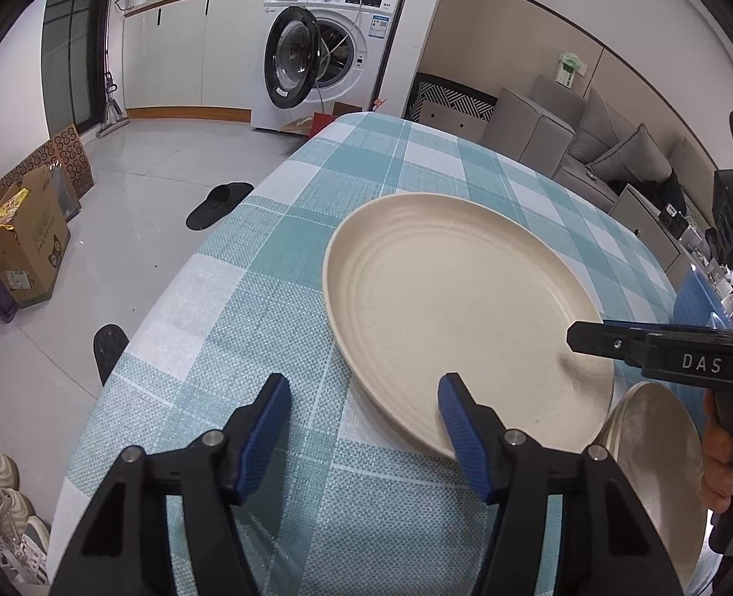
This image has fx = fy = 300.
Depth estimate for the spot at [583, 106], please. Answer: Approximately 114.0 centimeters.
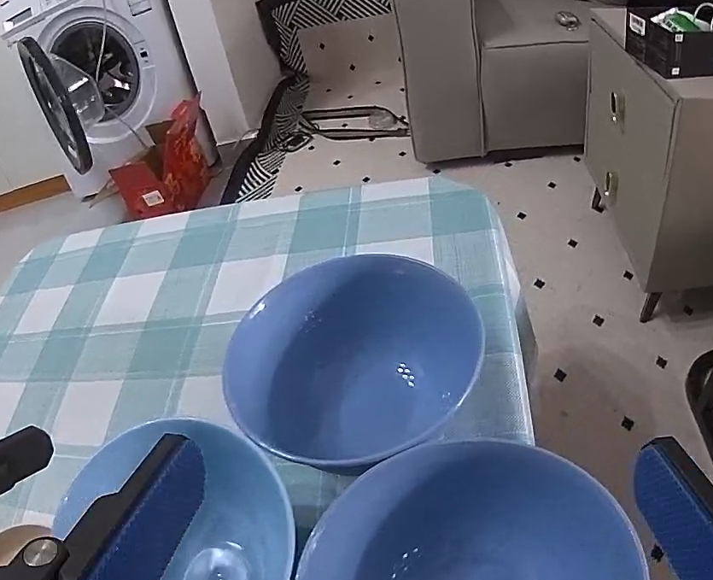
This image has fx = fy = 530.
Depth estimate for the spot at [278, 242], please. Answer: Approximately 56.4 centimeters.
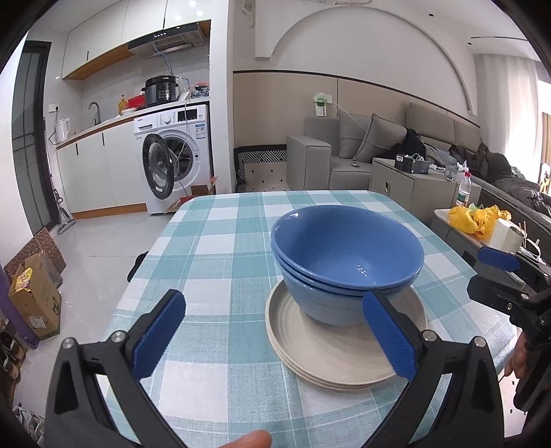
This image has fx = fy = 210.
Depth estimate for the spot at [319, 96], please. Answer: Approximately 171.9 centimeters.
